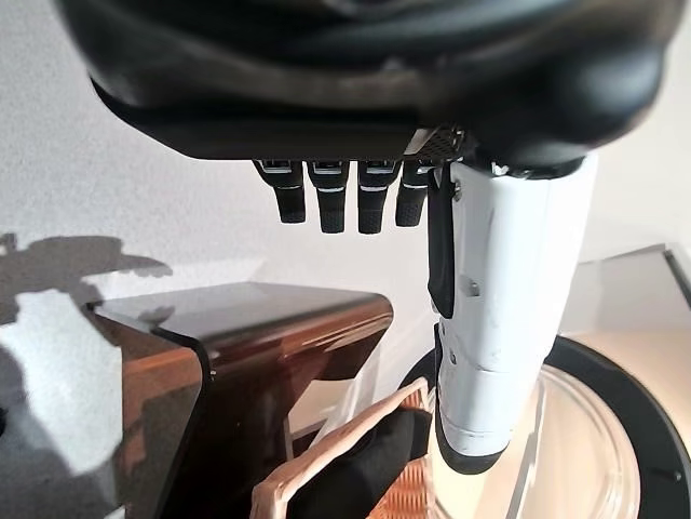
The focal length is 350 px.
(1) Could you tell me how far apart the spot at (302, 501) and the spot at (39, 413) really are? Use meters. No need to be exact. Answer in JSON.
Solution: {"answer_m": 0.41}
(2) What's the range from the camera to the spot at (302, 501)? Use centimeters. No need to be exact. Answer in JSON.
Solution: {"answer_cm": 27}
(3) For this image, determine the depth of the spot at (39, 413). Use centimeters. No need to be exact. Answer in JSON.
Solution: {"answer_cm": 45}
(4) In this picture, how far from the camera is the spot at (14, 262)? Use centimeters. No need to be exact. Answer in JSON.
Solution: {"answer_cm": 46}
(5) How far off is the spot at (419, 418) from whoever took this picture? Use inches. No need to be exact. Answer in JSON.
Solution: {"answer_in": 17}
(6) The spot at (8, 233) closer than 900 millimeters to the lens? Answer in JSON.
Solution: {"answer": true}
